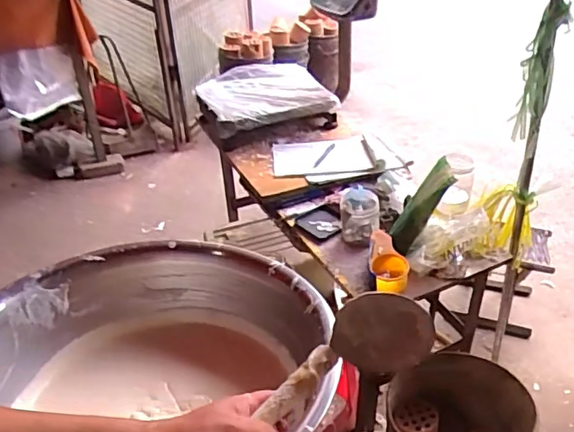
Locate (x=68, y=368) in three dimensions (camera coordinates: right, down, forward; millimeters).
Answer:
(-393, 280, 1042)

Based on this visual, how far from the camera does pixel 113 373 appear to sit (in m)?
1.052

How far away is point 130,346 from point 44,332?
155 mm

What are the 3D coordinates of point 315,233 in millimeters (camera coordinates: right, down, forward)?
(68, 43, 1296)

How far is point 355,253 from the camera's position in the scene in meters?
1.231

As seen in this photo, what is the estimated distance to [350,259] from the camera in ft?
3.971

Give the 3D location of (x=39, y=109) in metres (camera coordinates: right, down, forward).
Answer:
(-1.064, -0.456, 2.628)

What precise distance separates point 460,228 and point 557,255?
56.21 inches

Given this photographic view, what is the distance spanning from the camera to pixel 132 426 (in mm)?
445

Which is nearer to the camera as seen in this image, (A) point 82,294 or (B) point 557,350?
(A) point 82,294

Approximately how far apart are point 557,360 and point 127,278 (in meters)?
1.461

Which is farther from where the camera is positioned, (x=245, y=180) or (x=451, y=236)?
(x=245, y=180)

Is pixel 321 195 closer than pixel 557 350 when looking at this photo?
Yes

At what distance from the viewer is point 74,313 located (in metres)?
1.035

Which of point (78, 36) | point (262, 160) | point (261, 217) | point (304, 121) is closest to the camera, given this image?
point (262, 160)

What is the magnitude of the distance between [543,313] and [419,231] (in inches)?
45.55

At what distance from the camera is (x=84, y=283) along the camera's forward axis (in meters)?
1.036

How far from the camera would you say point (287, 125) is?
174.1 cm

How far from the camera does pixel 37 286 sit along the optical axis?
0.984 m

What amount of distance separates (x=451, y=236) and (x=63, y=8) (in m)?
2.152

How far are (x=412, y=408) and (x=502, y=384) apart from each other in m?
0.206

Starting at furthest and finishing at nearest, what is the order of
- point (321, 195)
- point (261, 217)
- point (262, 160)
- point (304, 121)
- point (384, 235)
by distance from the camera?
point (261, 217)
point (304, 121)
point (262, 160)
point (321, 195)
point (384, 235)

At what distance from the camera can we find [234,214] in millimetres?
2072
